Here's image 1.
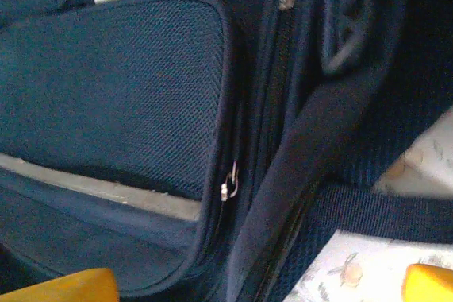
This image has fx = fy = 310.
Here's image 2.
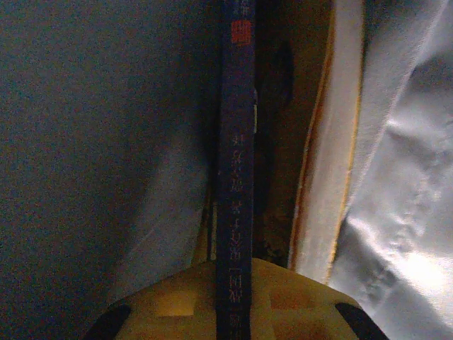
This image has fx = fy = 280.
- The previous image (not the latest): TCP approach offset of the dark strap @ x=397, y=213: 5.2 centimetres.
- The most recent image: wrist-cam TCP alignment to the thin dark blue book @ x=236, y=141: 0.1 centimetres right, 4.9 centimetres up.
